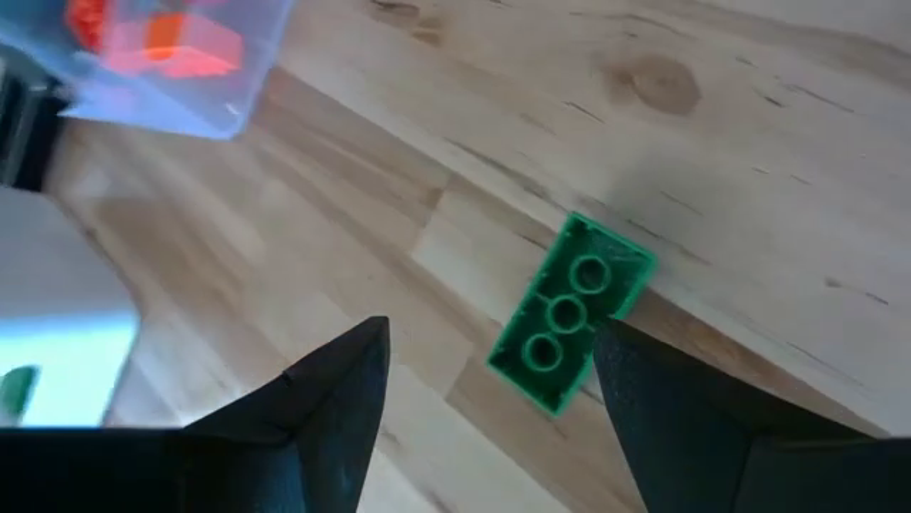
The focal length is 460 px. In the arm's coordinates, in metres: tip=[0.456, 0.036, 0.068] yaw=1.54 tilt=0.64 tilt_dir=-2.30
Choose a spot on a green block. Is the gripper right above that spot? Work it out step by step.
Green block: at (595, 270)
Spot straight below the gripper: (571, 322)
Error right in the image: about 0.008 m
Error up in the image: about 0.018 m
Image right, in the arm's axes = (cos(yaw), sin(yaw)) = (cos(1.54), sin(1.54)) = (0.031, 1.000)
Image up, in the arm's axes = (-sin(yaw), cos(yaw)) = (-1.000, 0.031)
Move = error right * image right + error up * image up = 0.008 * (0.031, 1.000) + 0.018 * (-1.000, 0.031) = (-0.018, 0.009) m
Target = tip + move = (0.456, 0.036) + (-0.018, 0.009) = (0.438, 0.045) m
Distance to move = sqrt((-0.018)^2 + 0.009^2) = 0.02012 m
Lined up (within 0.02 m)? 0.02012 >= 0.02, so no
